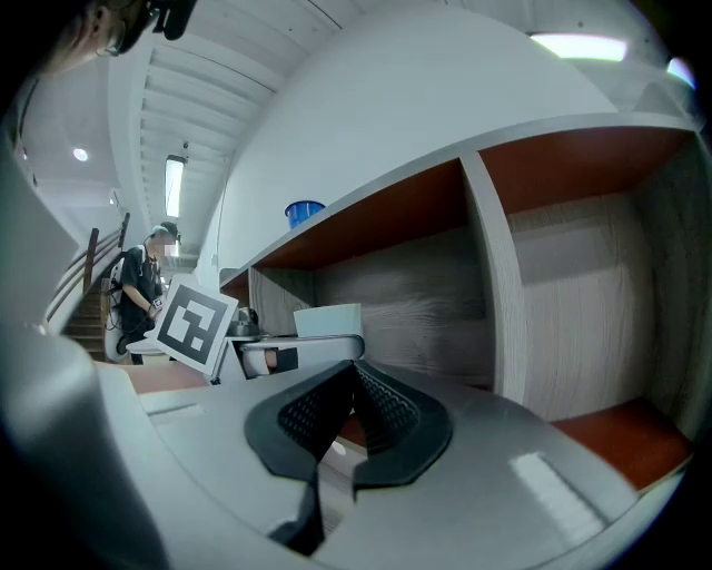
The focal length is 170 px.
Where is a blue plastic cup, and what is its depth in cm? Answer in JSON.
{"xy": [303, 212], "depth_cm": 24.2}
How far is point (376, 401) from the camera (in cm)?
7.7
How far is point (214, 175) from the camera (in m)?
1.572
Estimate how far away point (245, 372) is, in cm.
11.7
